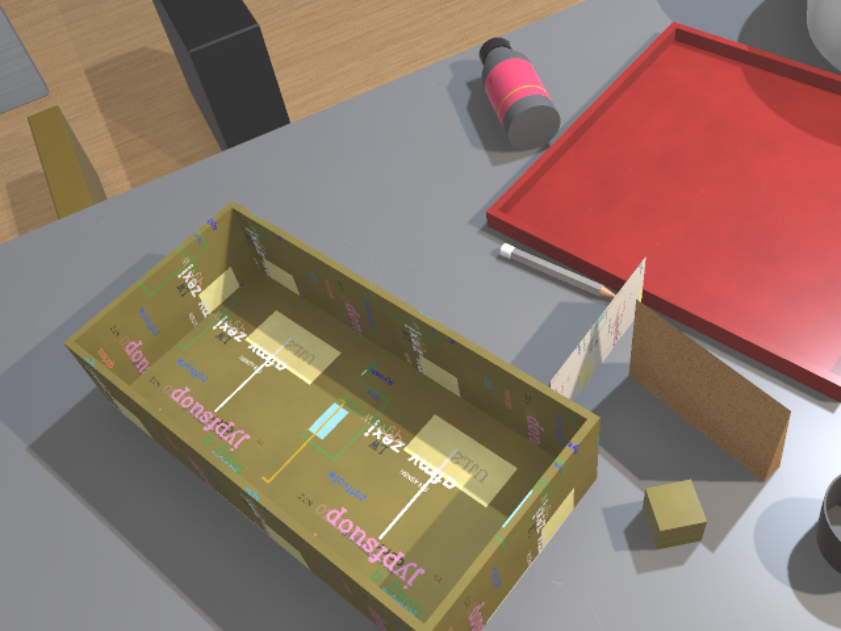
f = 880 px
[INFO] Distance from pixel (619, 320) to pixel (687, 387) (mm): 74
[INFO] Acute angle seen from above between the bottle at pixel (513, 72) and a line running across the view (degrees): 76
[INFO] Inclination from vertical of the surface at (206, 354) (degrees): 90
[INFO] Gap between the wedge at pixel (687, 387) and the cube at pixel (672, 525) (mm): 44
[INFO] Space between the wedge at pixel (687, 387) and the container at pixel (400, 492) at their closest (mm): 73
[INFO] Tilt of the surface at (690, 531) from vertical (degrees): 1
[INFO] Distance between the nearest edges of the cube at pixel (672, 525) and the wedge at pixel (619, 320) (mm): 79
